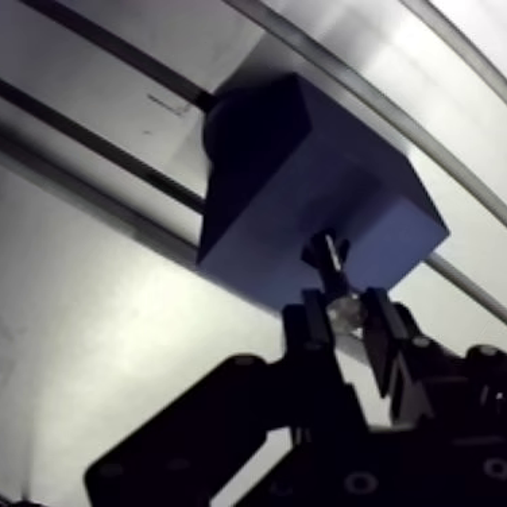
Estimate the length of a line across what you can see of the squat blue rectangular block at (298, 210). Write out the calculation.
Real size ~ 11.0 cm
Edges: (202, 135), (393, 285)
Size in the image = sqrt((393 - 202)**2 + (285 - 135)**2) = 243 px
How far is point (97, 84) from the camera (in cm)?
23.1
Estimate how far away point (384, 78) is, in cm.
23.0
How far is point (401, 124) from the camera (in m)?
0.25
